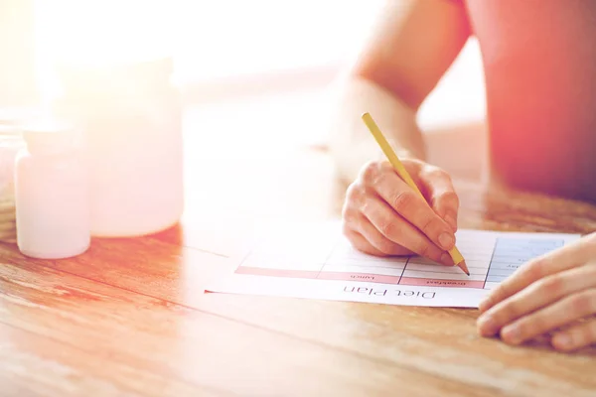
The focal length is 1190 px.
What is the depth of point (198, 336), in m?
0.79
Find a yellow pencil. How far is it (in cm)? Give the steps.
Location: (407, 179)
Edges: (366, 113), (469, 274)
Size in the image = √((469 − 366)² + (274 − 113)²) = 191 px
Real size ≈ 14.5 cm
Distance = focal length × real size / size in the image = 1190 × 14.5 / 191 = 90.3 cm
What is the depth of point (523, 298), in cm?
78.3
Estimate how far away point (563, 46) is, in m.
1.15
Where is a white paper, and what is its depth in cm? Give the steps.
Location: (377, 276)
Edges: (211, 288), (577, 237)
Size in the image = √((577 − 211)² + (288 − 237)²) = 370 px
Real size ≈ 27.8 cm
Distance = focal length × real size / size in the image = 1190 × 27.8 / 370 = 89.4 cm
